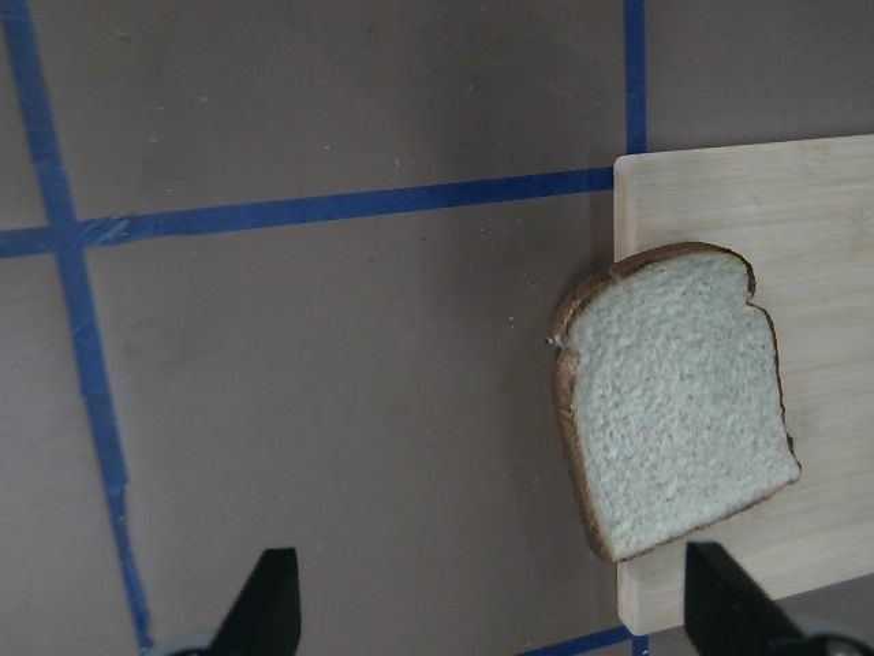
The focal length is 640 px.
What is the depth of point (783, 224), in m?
0.293
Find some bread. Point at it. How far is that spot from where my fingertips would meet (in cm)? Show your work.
Where the fingertips would meet: pixel (486, 556), depth ≈ 16.0 cm
Bread: pixel (665, 383), depth ≈ 28.2 cm
Ahead = object depth − fingertip depth = 28.2 − 16.0 = 12.2 cm
Right of the fingertips ≈ 8.8 cm
Down from the fingertips ≈ -3.3 cm
Total distance = √(ahead² + right² + down²) = √(12.2² + 8.8² + (-3.3)²) = 15.4 cm
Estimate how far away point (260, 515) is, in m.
0.277
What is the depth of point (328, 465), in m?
0.279
